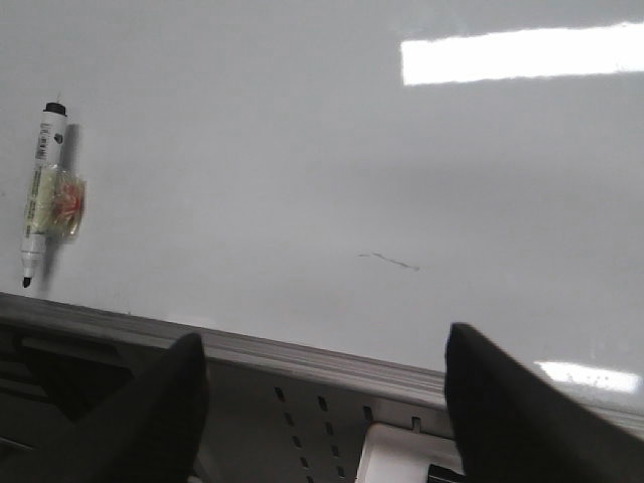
Looking at this photo, is the spot at (482,371) farther from the camera than the spot at (537,269)?
no
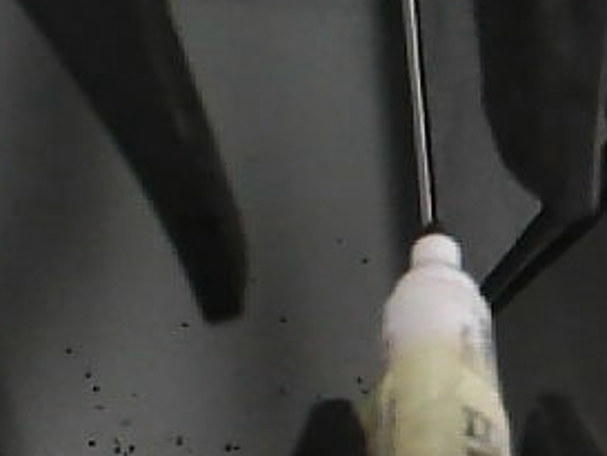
Looking at this photo, is the spot at (401,394) farther from the camera than the spot at (125,201)?
no
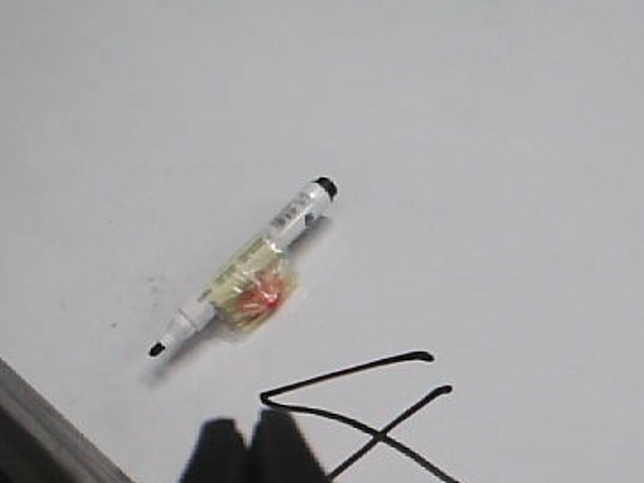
Looking at this photo, is the spot at (261,240) farther from the camera than the spot at (492,27)?
no
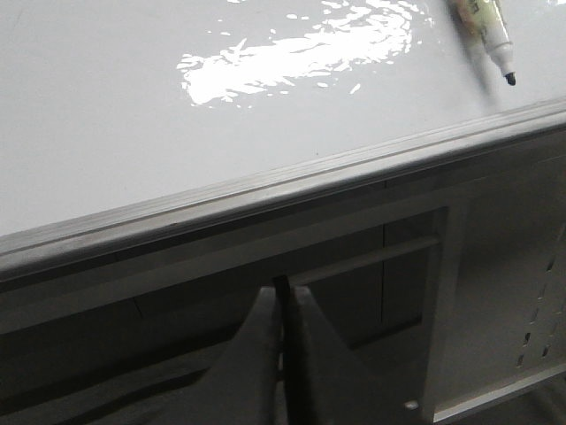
Looking at this photo, is the spot at (472,288) farther from the camera than the spot at (271,233)?
yes
